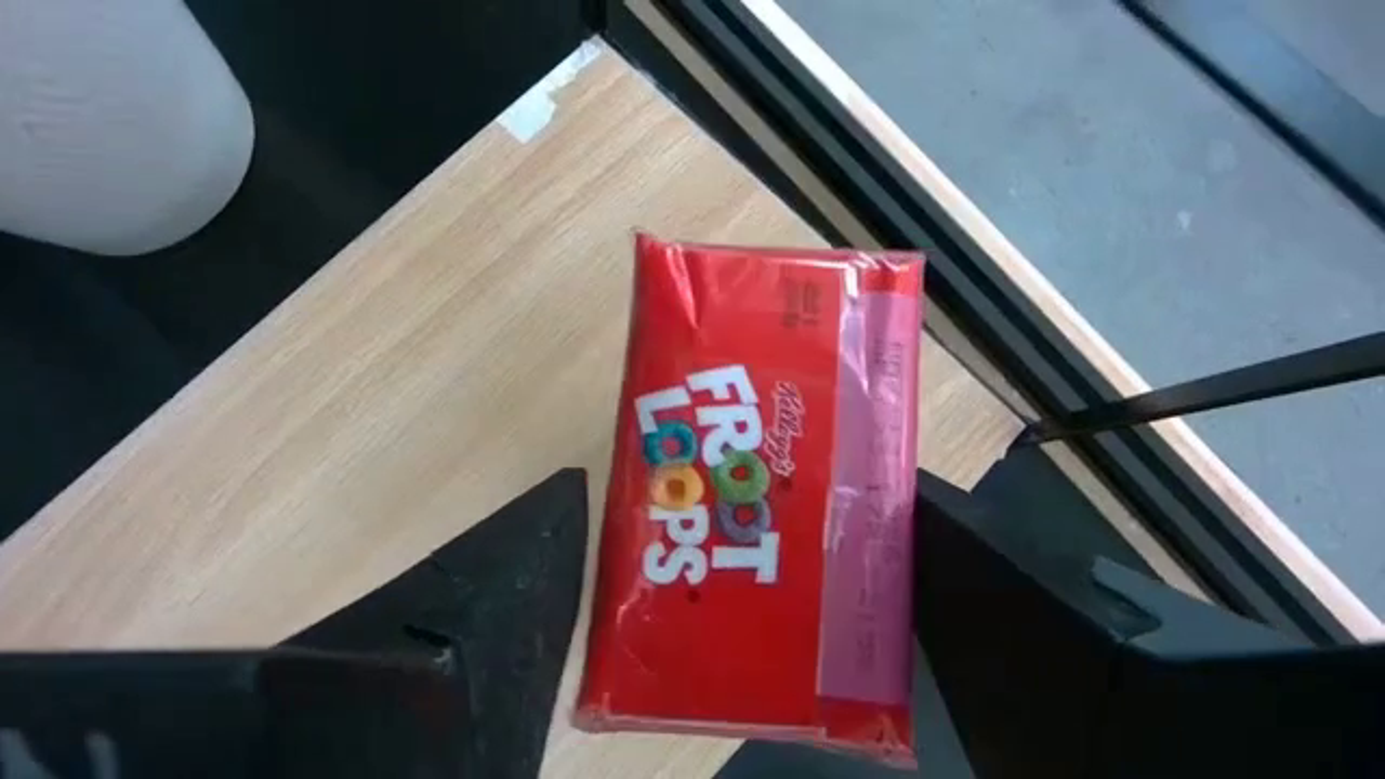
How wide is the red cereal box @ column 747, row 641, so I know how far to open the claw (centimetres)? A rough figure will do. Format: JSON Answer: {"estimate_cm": 4}
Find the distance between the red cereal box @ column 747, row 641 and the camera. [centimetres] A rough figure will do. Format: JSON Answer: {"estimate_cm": 9}
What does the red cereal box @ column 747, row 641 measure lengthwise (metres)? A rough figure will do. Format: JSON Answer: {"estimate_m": 0.07}
